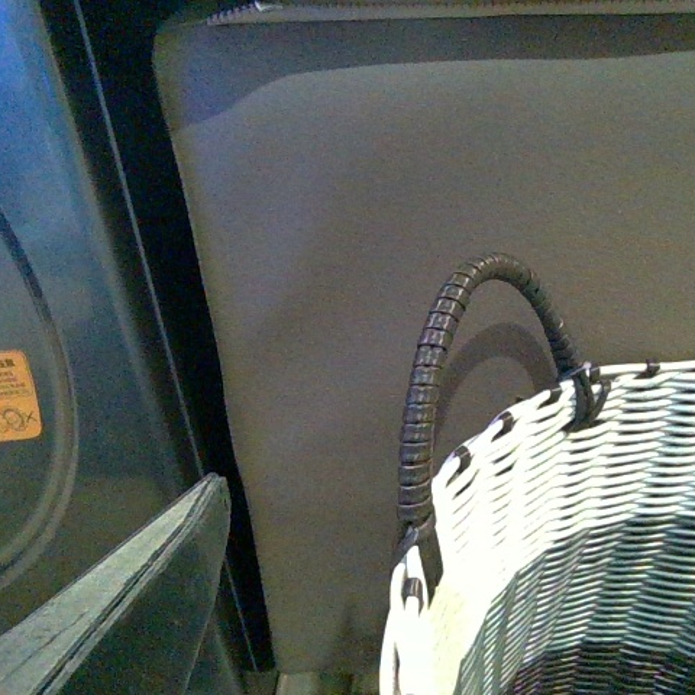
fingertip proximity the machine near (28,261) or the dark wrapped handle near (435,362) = dark wrapped handle
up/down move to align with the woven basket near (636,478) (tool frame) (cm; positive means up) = -16.7
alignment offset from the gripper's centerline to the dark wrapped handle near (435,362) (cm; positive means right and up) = (0.2, -3.1)
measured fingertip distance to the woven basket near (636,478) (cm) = 28.2
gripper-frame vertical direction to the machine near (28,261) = down
